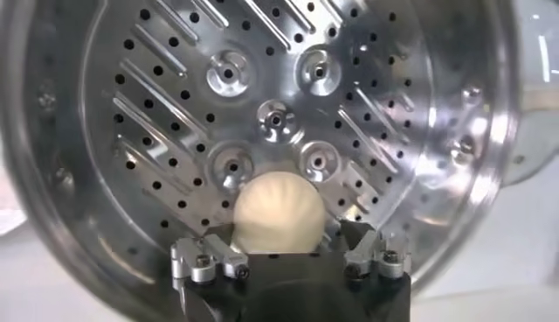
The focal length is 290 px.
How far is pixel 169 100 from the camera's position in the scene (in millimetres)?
213

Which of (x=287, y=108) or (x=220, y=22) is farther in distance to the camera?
(x=287, y=108)

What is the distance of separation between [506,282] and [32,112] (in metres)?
0.716

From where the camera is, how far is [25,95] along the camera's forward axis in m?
0.144

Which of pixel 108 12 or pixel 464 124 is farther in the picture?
pixel 464 124

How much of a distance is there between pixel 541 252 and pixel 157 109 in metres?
0.687

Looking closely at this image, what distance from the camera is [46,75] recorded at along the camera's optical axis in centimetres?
15.8

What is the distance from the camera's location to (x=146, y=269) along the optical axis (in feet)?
0.704

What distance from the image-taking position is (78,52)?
0.183 meters

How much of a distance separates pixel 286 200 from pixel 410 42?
16.7 centimetres

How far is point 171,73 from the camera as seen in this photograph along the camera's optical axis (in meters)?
0.209

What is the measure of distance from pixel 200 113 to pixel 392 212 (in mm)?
193

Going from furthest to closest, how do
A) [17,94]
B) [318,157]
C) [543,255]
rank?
1. [543,255]
2. [318,157]
3. [17,94]

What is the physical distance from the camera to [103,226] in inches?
8.06

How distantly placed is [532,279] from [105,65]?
2.444ft

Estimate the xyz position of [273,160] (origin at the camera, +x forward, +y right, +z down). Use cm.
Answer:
(23.9, -0.6, -0.5)

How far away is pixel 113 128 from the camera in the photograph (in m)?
0.210

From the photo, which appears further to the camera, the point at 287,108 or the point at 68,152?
the point at 287,108

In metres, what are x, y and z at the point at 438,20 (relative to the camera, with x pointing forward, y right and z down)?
(0.216, 0.120, -0.110)

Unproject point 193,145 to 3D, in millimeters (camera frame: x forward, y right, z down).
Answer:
(224, -69, -16)

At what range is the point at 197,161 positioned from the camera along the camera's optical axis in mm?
228

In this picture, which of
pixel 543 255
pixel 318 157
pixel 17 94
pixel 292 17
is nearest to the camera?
pixel 17 94

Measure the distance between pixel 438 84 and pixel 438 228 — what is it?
11.8 centimetres
